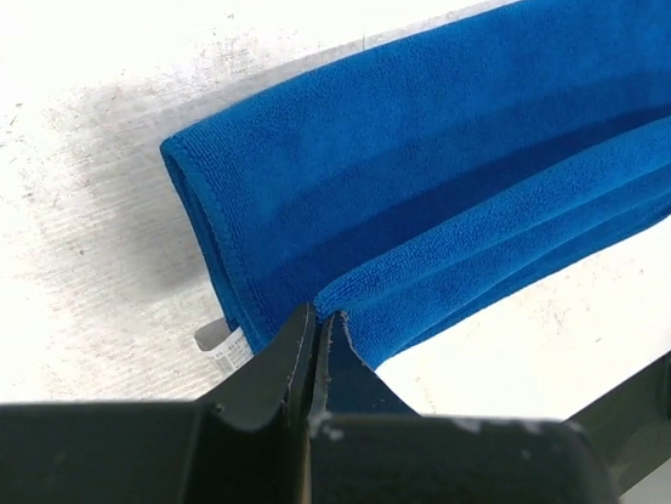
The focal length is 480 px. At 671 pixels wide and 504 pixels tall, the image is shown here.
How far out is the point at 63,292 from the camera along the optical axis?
0.178 m

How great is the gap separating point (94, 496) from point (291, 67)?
0.609ft

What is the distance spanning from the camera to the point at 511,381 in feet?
1.017

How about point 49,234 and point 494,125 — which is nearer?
point 49,234

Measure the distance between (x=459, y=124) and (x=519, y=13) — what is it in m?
0.060

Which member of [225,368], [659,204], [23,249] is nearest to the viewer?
[23,249]

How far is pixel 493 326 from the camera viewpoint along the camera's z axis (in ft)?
0.941

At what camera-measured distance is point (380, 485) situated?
0.030 meters

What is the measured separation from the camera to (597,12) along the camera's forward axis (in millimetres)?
229

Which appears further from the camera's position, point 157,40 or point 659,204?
point 659,204

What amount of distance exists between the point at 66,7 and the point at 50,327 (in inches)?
4.44

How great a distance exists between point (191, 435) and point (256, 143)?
0.497 ft

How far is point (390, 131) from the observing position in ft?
0.646

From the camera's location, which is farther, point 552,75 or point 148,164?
point 552,75

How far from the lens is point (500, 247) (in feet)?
0.657

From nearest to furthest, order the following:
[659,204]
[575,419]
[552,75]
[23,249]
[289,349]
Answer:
[289,349] → [23,249] → [552,75] → [659,204] → [575,419]

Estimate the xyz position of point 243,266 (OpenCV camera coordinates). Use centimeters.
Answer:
(-3.4, 0.5, 17.6)

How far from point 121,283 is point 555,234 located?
0.189m

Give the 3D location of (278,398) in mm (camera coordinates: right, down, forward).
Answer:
(-9, 24, 79)

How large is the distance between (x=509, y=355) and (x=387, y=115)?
184mm

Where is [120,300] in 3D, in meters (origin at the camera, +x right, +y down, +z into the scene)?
(-0.085, 0.019, 0.188)

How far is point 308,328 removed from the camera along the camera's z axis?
0.121 metres

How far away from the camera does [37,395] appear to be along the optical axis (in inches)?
7.26
